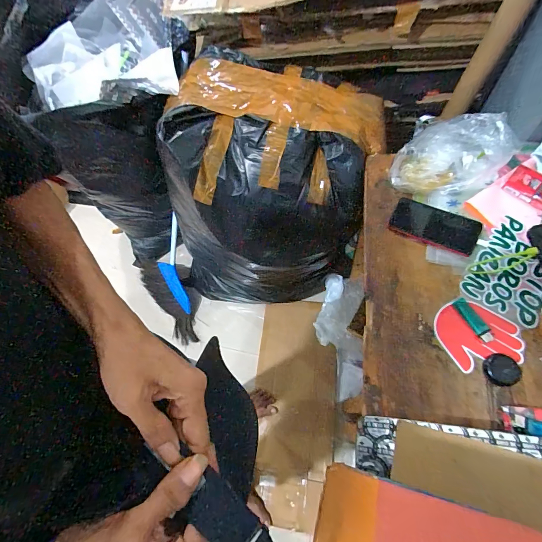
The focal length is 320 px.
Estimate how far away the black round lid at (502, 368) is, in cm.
49.1
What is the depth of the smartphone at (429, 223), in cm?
60.4
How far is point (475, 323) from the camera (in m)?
0.521
